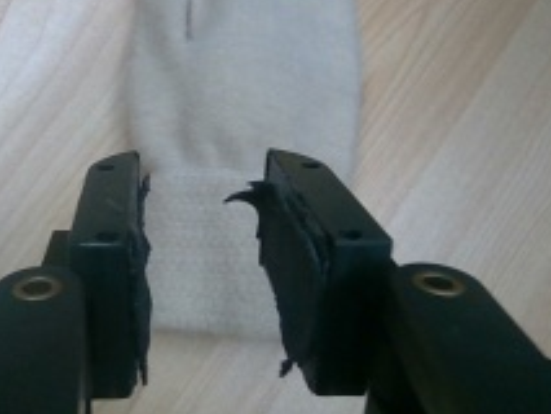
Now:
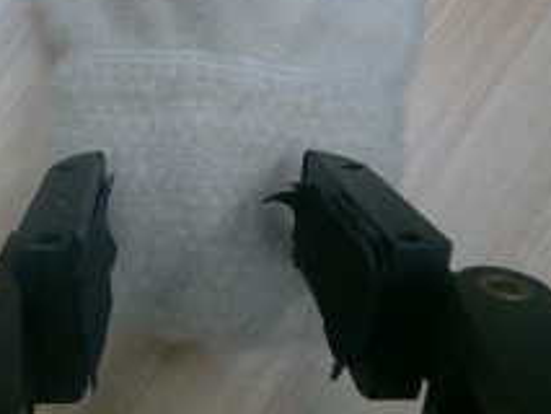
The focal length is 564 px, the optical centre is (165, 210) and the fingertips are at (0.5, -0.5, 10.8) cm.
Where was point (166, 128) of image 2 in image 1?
[214, 210]
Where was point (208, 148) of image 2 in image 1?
[237, 221]
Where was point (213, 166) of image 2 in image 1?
[240, 231]
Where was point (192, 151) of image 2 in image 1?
[228, 222]
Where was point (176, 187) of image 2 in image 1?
[220, 242]
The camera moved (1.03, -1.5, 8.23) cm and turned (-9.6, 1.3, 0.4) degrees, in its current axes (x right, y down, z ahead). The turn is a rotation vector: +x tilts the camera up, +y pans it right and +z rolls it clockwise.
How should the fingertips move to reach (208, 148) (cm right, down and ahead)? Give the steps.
Match in image 1: (237, 221)
Lens distortion: small, but the point shifts too little to triangulate reliably
Depth by eye: about 10.6 cm
Right of the camera = (x - centre x) * depth / focal length = (208 - 165) * 10.6 / 564 = 0.8 cm
Down from the camera = (y - centre y) * depth / focal length = (148 - 210) * 10.6 / 564 = -1.2 cm
Offset = (right, down, depth) - fingertips = (0.8, -1.2, 10.6) - (0.5, -0.5, 10.8) = (0.3, -0.7, -0.2) cm
Between the fingers? yes
